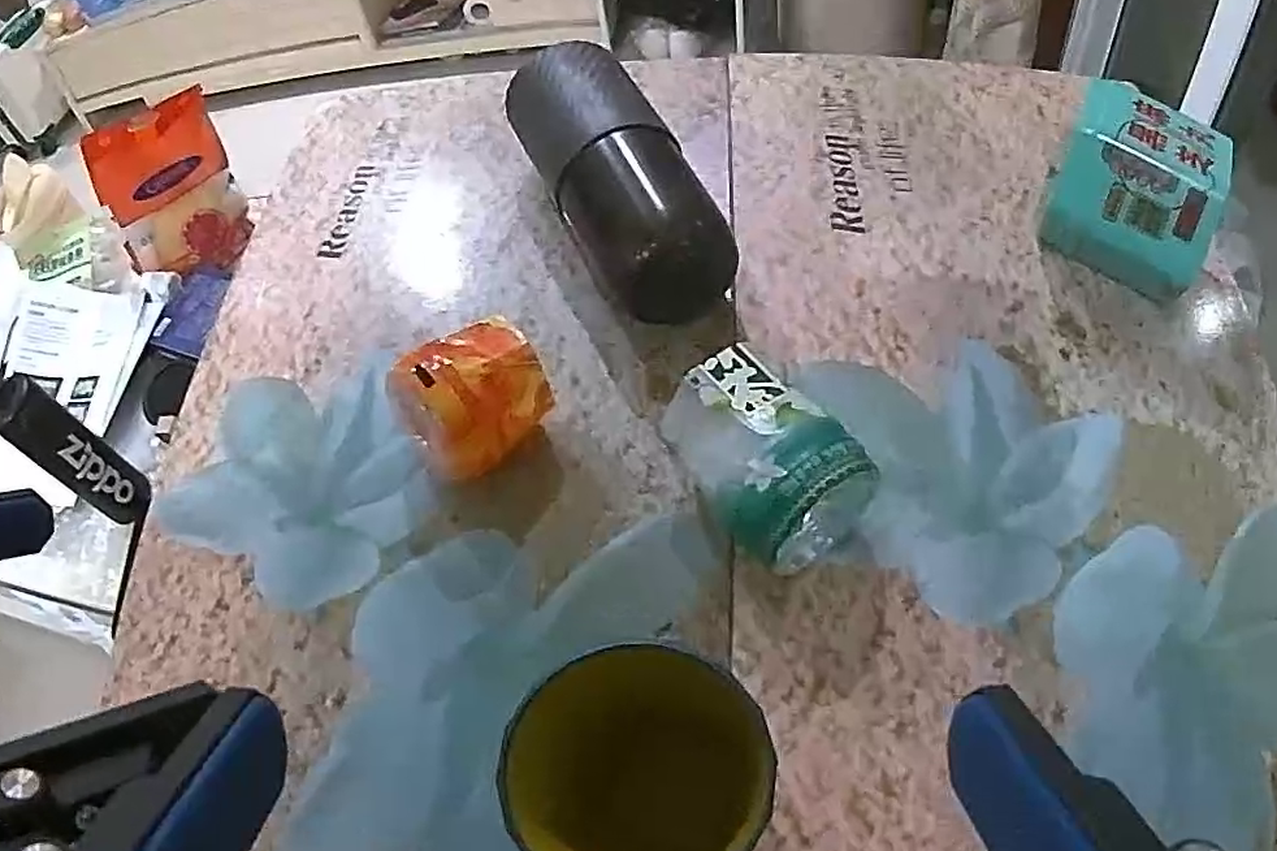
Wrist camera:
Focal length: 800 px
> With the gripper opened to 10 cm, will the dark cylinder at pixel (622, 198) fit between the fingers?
Yes.
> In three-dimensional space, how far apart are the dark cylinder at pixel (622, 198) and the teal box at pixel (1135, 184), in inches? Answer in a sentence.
Measured in 3D, the distance from the dark cylinder at pixel (622, 198) to the teal box at pixel (1135, 184) is 10.4 in.
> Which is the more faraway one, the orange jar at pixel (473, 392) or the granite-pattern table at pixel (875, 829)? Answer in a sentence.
Between the orange jar at pixel (473, 392) and the granite-pattern table at pixel (875, 829), the one lying at greater depth is the orange jar.
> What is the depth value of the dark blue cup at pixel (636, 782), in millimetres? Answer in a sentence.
Relative to the camera, the dark blue cup at pixel (636, 782) sits at a depth of 272 mm.
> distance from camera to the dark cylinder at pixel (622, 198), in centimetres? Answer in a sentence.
Seen from the camera, the dark cylinder at pixel (622, 198) lies at a depth of 37.4 cm.
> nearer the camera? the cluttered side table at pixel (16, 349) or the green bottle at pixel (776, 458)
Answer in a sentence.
Of the cluttered side table at pixel (16, 349) and the green bottle at pixel (776, 458), the camera is closer to the green bottle.
